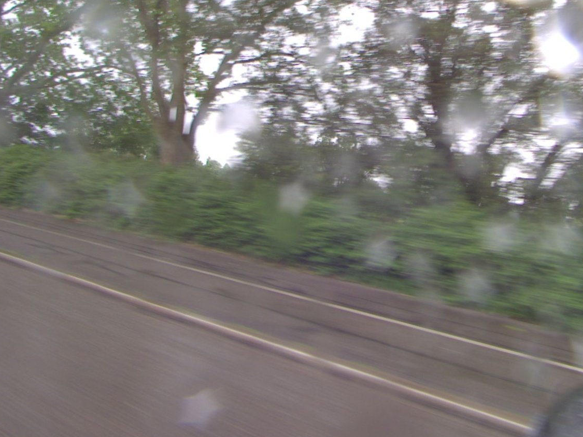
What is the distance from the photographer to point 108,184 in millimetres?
13430

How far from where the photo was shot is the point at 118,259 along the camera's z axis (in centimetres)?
903

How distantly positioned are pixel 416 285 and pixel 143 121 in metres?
14.2

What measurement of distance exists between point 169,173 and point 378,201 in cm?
664

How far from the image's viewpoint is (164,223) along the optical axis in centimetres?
1222

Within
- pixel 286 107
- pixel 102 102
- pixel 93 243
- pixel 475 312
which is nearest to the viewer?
pixel 475 312

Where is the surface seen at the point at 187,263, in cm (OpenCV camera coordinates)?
(-181, 76, 938)

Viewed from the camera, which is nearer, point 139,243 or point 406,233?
point 406,233

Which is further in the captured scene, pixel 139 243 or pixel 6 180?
pixel 6 180

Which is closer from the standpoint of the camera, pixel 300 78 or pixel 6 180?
pixel 300 78

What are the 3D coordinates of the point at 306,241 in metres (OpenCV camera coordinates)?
(0.31, 0.41, 9.76)

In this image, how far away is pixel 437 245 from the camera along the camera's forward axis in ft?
27.1

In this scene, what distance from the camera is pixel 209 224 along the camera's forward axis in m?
11.3

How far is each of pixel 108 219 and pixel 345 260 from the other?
6835mm

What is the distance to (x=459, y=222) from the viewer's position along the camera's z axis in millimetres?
8630

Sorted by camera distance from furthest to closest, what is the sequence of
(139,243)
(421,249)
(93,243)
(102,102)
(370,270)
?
(102,102) > (139,243) > (93,243) > (370,270) > (421,249)

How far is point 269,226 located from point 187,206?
8.54ft

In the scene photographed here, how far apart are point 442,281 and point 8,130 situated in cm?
1843

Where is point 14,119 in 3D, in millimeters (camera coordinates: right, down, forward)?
(-11077, -3860, 22072)

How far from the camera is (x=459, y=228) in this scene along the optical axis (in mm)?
8403

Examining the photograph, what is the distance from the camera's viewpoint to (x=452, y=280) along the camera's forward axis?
821cm

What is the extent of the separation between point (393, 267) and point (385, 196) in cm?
159

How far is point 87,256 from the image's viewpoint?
9044 millimetres
